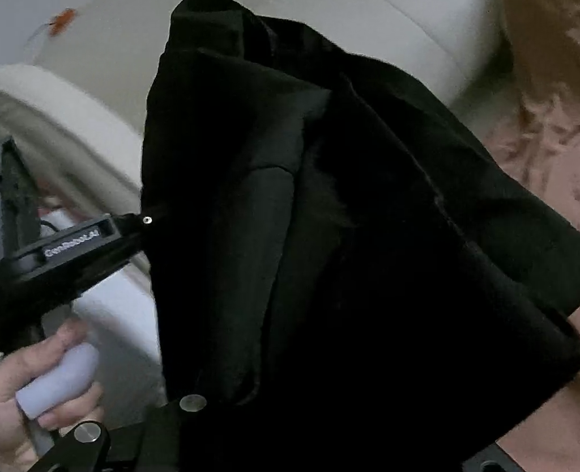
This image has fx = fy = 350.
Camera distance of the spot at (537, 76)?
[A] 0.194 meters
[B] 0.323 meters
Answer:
[B]
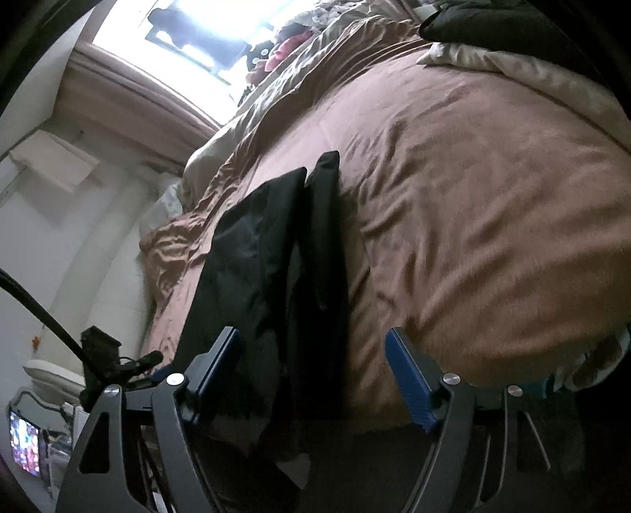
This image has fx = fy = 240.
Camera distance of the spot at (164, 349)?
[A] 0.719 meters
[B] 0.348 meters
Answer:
[A]
